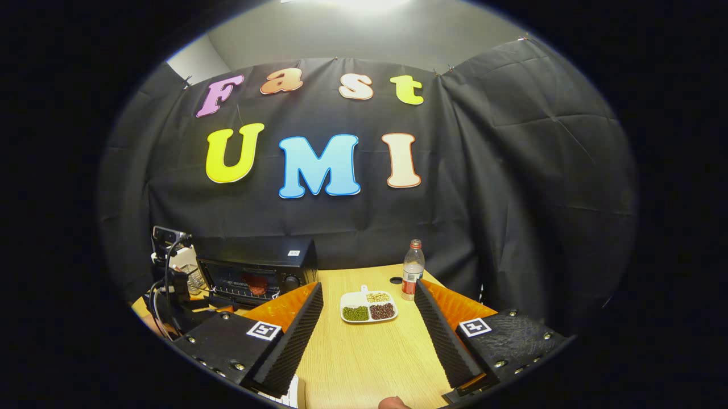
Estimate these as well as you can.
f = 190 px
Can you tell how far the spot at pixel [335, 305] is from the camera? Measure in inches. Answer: 17.7 in.
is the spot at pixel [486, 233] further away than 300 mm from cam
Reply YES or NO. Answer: YES.
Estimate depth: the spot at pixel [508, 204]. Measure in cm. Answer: 61.3 cm.
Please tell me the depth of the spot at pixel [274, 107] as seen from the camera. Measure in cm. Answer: 67.6 cm.
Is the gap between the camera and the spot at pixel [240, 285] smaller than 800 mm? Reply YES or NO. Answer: YES.
